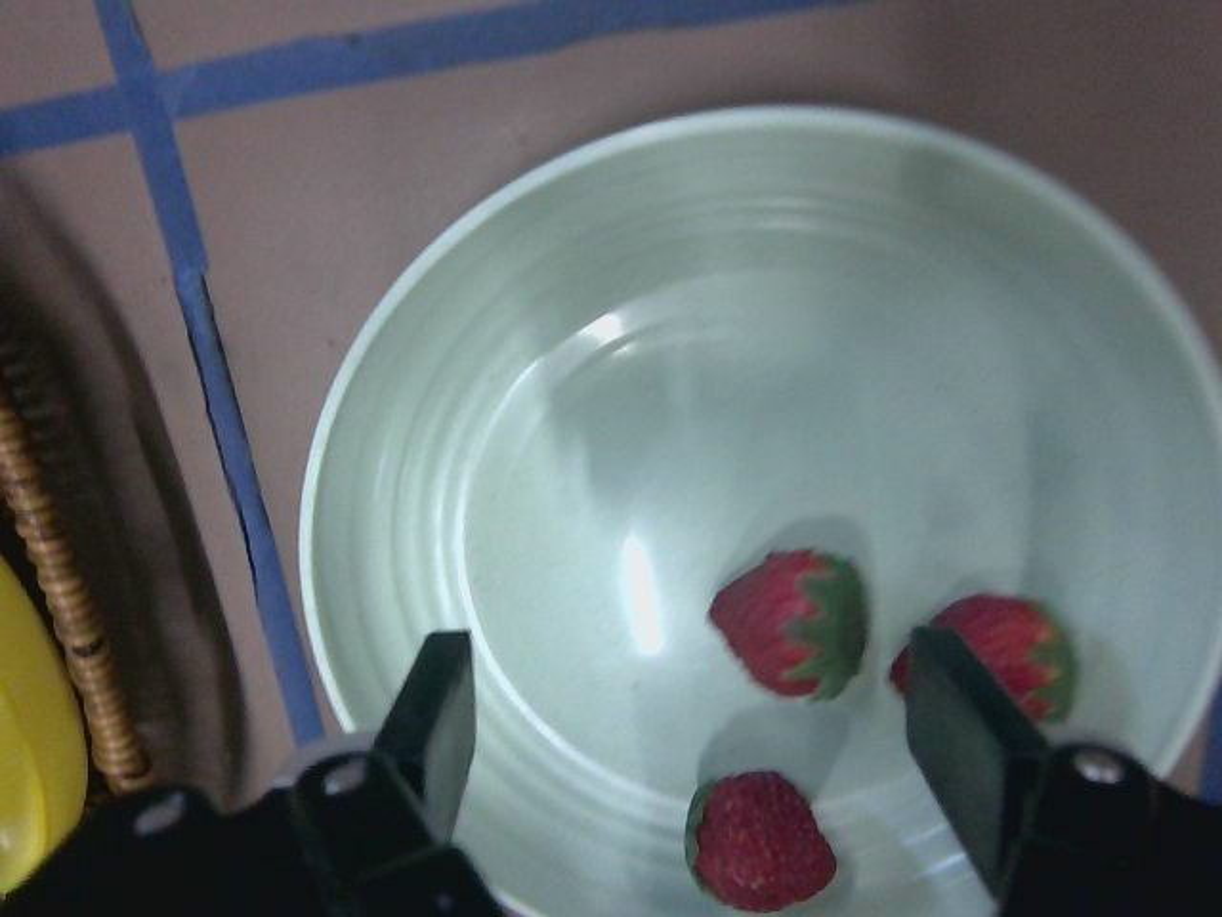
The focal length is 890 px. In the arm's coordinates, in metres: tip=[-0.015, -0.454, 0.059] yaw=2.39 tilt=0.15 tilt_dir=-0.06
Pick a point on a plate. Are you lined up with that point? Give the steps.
Plate: pixel (736, 335)
Going straight down, the gripper lands at: (705, 554)
Gap right in the image: about 0.006 m
Gap up in the image: about 0.052 m
Image right, in the arm's axes = (cos(yaw), sin(yaw)) = (cos(2.39), sin(2.39)) = (-0.731, 0.683)
Image up, in the arm's axes = (-sin(yaw), cos(yaw)) = (-0.683, -0.731)
Move = gap right * image right + gap up * image up = 0.006 * (-0.731, 0.683) + 0.052 * (-0.683, -0.731) = (-0.040, -0.034) m
New position = tip + move = (-0.015, -0.454) + (-0.040, -0.034) = (-0.055, -0.488) m
Length of the move = sqrt((-0.040)^2 + (-0.034)^2) = 0.052 m
Lined up (within 0.02 m)? 0.052 >= 0.02, so no
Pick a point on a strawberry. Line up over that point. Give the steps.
Strawberry: pixel (791, 616)
Going straight down, the gripper lands at: (705, 554)
Gap right in the image: about 0.019 m
Gap up in the image: about -0.003 m
Image right, in the arm's axes = (cos(yaw), sin(yaw)) = (cos(2.39), sin(2.39)) = (-0.731, 0.683)
Image up, in the arm's axes = (-sin(yaw), cos(yaw)) = (-0.683, -0.731)
Move = gap right * image right + gap up * image up = 0.019 * (-0.731, 0.683) + (-0.003) * (-0.683, -0.731) = (-0.012, 0.015) m
New position = tip + move = (-0.015, -0.454) + (-0.012, 0.015) = (-0.027, -0.439) m
Length of the move = sqrt((-0.012)^2 + 0.015^2) = 0.019 m
Lined up to begin with (within 0.02 m)? 0.019 < 0.02, so yes
